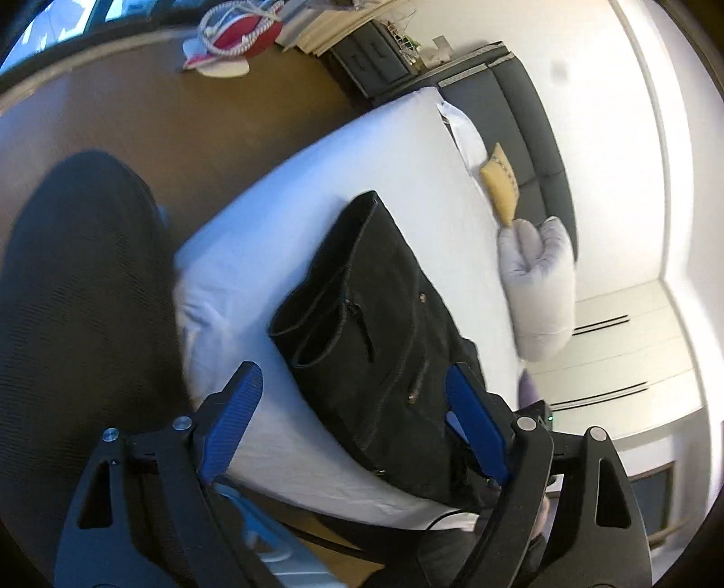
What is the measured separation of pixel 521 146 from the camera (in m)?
1.583

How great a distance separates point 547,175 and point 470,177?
923mm

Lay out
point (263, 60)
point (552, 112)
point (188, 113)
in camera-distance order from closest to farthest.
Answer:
1. point (188, 113)
2. point (263, 60)
3. point (552, 112)

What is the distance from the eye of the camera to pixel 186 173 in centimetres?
67.4

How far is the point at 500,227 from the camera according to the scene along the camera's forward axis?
5.370 feet

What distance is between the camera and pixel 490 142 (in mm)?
1626

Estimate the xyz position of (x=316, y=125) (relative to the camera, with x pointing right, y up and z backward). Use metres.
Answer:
(-0.183, 0.856, -1.238)

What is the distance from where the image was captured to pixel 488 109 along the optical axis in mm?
1476

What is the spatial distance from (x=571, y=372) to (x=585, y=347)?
1.053 ft

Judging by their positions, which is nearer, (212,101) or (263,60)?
(212,101)

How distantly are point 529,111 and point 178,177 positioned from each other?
84.21 inches

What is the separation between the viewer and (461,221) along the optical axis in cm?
83.2

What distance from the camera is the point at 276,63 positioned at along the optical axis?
3.530 ft

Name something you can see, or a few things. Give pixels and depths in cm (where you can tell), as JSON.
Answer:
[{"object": "white bed", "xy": [280, 217]}, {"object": "yellow cushion", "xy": [499, 185], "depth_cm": 145.2}, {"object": "grey pillow", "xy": [538, 289], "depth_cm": 112.6}, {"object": "dark headboard", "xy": [512, 113], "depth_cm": 144.1}]

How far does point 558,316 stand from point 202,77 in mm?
1973

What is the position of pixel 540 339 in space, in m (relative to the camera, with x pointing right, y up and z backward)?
(1.009, -0.250, -1.249)

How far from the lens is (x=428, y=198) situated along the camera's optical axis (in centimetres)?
60.1

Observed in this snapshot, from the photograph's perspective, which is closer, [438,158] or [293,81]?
[438,158]
